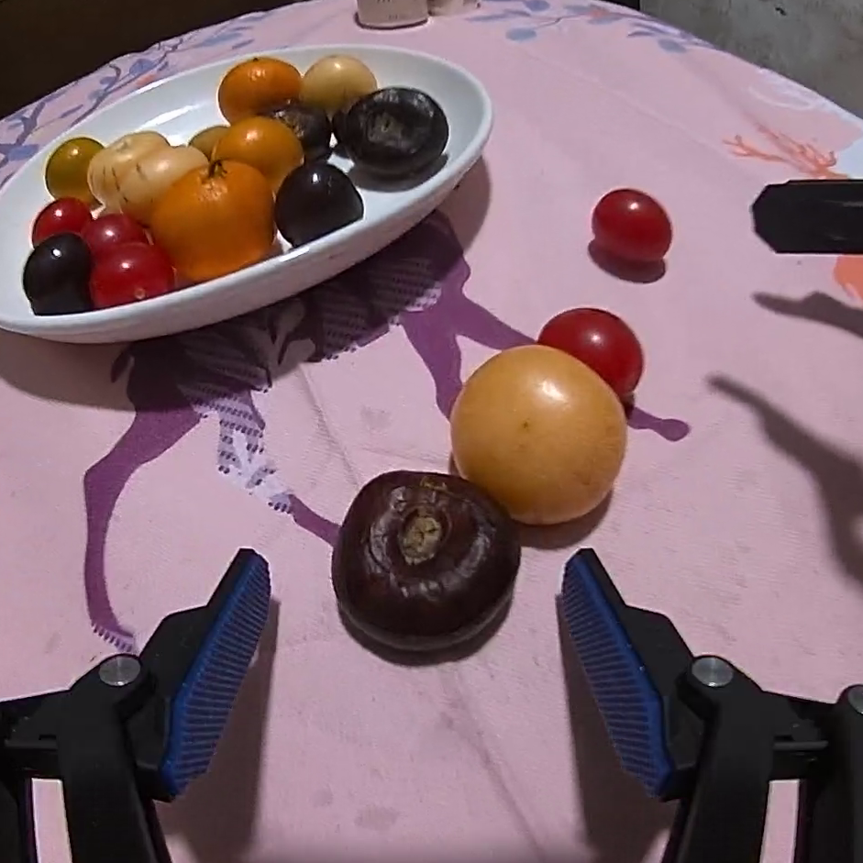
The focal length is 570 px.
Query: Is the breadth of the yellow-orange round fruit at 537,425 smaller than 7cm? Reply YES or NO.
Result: YES
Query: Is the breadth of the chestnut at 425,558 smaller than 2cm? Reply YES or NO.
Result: NO
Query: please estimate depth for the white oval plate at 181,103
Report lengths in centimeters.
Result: 29cm
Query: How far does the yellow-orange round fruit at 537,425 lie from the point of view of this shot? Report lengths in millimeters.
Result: 125mm
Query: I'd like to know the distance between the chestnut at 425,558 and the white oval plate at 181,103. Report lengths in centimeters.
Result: 33cm
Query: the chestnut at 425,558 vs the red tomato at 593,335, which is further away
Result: the red tomato
